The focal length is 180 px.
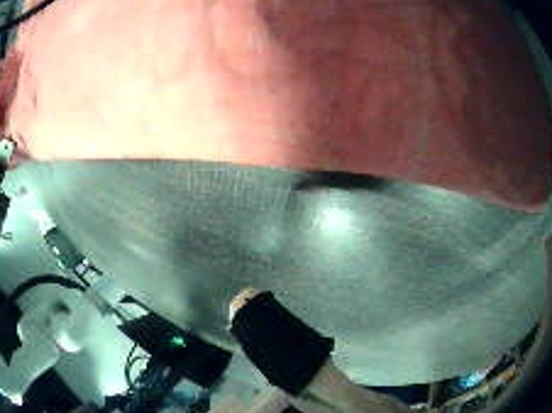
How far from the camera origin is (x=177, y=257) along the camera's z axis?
12.7 cm

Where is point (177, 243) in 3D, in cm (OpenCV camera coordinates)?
(-6.9, 2.6, 11.6)

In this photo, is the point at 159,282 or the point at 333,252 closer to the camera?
the point at 333,252

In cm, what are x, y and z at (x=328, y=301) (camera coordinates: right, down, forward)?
(3.4, 5.8, 10.6)

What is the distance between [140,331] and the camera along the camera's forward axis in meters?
0.41

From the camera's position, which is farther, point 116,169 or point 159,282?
point 159,282

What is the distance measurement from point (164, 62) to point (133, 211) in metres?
0.11

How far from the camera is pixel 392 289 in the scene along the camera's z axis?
0.289 feet

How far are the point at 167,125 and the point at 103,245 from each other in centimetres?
24.8

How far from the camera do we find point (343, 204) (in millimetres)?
71

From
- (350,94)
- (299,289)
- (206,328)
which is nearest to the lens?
(350,94)

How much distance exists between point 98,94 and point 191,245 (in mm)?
106

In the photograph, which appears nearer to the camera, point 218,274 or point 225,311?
point 218,274

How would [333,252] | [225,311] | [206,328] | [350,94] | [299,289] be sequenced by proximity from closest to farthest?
1. [350,94]
2. [333,252]
3. [299,289]
4. [225,311]
5. [206,328]

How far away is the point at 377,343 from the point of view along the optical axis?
0.12 meters

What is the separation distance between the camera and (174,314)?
0.23 meters

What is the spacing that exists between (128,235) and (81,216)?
0.13m

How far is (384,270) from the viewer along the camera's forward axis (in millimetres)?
82

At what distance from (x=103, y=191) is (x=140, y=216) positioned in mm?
49

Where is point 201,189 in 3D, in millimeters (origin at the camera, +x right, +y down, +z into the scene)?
(-36, -8, 85)

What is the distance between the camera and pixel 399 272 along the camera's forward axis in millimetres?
81

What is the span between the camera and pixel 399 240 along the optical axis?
7.2 centimetres

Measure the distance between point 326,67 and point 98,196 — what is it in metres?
0.20
